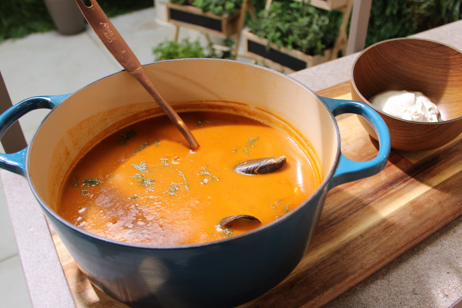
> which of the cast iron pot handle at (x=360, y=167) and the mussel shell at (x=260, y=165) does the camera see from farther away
the mussel shell
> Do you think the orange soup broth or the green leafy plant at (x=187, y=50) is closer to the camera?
the orange soup broth
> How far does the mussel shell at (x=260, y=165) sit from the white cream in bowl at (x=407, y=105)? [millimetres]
196 mm
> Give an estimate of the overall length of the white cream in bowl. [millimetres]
81 mm
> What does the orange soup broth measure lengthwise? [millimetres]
263 mm
